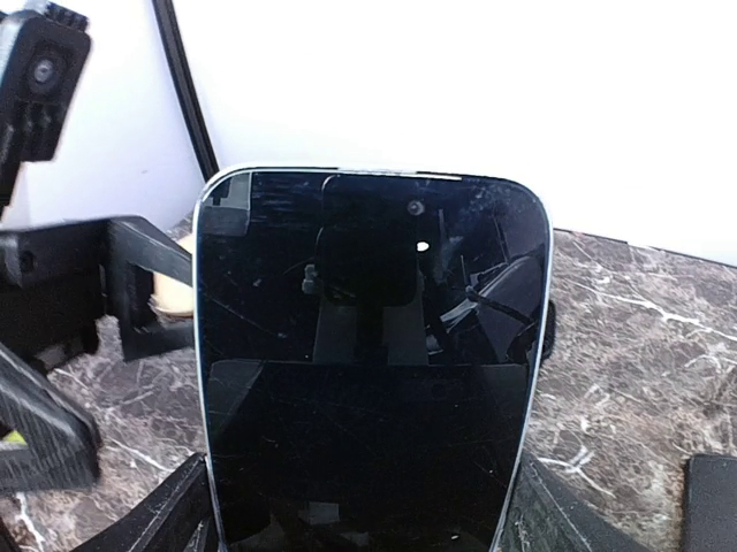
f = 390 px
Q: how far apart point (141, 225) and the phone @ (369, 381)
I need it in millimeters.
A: Best guess: 125 millimeters.
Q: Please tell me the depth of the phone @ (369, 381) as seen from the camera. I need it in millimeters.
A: Maybe 75 millimeters.
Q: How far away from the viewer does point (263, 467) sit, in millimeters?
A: Around 77 millimeters.
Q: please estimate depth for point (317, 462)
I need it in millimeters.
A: Point (317, 462) sits about 77 millimeters away.
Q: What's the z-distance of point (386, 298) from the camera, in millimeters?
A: 72 millimeters or so.
